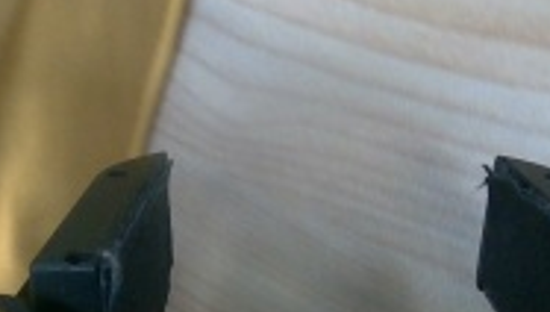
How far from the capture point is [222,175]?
13.4 centimetres

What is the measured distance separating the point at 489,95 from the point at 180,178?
0.07 m

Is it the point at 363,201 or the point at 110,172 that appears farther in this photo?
the point at 363,201

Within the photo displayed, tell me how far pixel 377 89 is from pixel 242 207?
0.04m

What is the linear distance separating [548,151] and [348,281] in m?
0.05

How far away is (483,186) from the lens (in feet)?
0.44

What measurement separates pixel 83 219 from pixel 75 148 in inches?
1.59

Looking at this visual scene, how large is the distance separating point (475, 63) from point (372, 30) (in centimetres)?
2.4

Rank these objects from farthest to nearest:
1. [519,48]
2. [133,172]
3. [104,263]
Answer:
1. [519,48]
2. [133,172]
3. [104,263]

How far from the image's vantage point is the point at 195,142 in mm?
136

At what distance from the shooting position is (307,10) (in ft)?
0.48

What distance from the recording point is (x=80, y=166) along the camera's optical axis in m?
0.11

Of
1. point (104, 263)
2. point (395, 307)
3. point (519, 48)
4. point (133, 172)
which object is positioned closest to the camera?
point (104, 263)

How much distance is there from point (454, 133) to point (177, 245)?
6.3 centimetres

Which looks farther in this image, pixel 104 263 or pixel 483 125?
pixel 483 125

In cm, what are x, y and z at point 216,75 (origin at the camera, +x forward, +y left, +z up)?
(14.1, 1.3, 1.8)

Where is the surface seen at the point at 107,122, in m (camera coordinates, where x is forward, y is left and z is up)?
(0.127, 0.033, 0.007)

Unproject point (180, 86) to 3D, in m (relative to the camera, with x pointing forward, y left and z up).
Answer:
(0.140, 0.021, 0.015)

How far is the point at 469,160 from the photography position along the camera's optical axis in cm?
13.6

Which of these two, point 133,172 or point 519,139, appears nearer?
point 133,172

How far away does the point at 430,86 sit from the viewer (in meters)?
0.14

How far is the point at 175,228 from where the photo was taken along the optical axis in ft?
0.43

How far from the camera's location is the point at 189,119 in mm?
138
